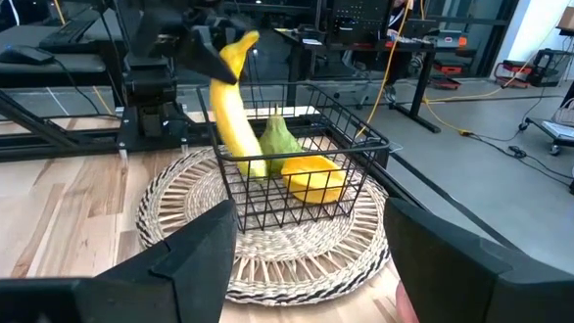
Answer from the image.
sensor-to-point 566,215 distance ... 2.00 meters.
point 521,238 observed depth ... 1.78 meters.
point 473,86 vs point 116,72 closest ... Point 116,72.
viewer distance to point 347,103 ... 3.36 meters.
